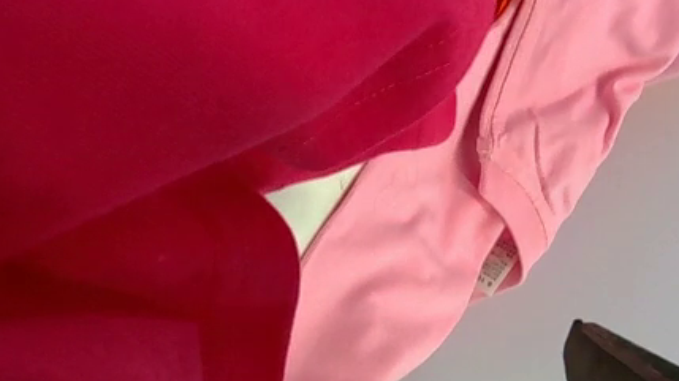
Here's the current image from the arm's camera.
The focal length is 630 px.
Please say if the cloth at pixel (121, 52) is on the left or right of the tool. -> left
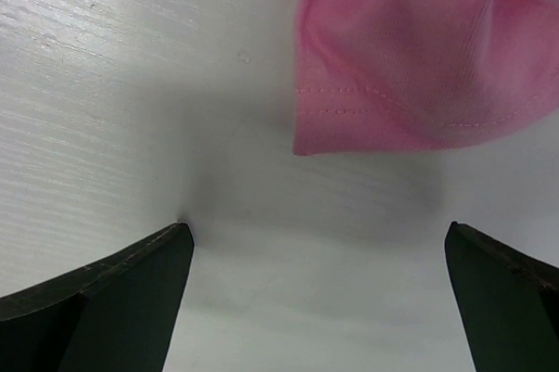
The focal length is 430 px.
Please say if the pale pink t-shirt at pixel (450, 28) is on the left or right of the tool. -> right
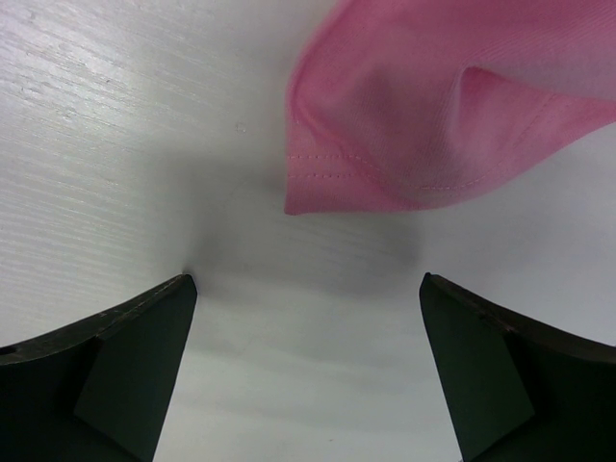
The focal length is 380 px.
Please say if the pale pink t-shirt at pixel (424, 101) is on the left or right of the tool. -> right
